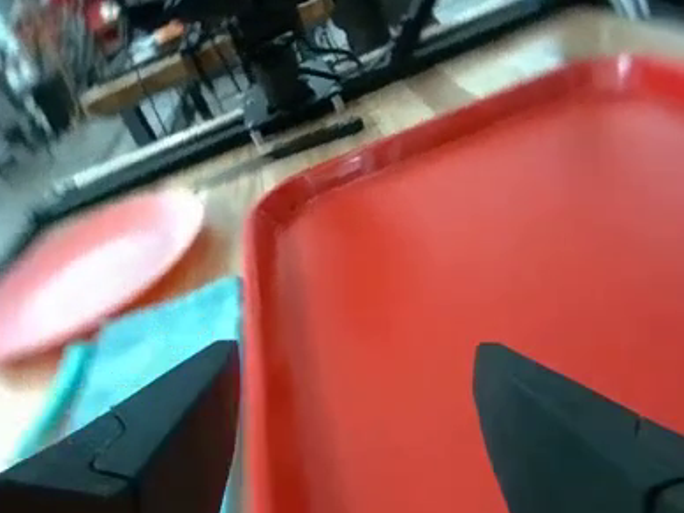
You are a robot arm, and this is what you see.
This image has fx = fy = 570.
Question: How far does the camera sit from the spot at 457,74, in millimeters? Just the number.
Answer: 665

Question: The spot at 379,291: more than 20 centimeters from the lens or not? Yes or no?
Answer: yes

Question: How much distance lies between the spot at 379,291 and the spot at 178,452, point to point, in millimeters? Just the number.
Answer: 299

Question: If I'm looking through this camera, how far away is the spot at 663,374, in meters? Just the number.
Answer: 0.243

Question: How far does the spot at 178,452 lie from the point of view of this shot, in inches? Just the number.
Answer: 2.7

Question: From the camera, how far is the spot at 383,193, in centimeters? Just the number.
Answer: 47.5

